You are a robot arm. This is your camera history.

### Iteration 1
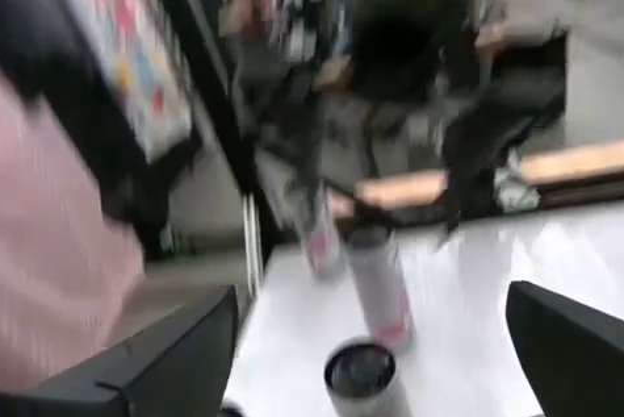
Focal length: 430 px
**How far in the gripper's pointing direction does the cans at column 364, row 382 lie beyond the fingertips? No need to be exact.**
15cm


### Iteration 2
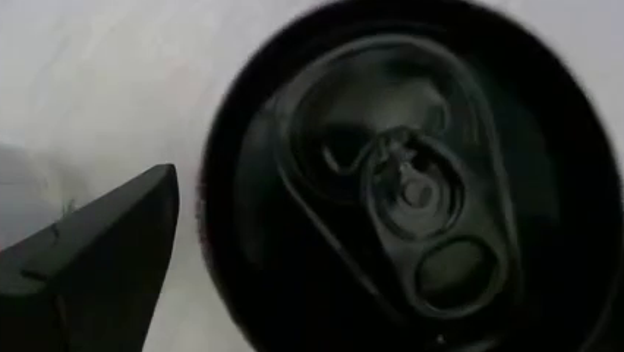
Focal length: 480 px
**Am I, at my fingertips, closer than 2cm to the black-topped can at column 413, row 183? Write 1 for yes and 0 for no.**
0


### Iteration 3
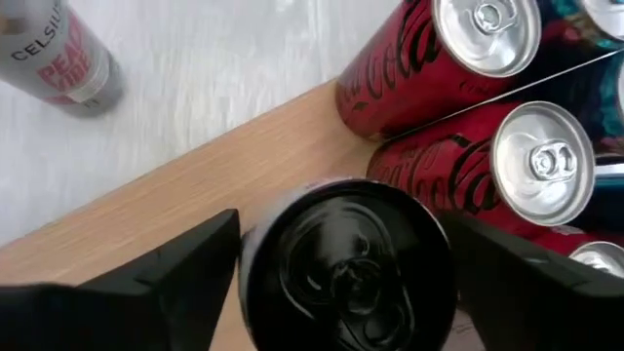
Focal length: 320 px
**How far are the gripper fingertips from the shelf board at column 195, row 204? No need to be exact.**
14cm

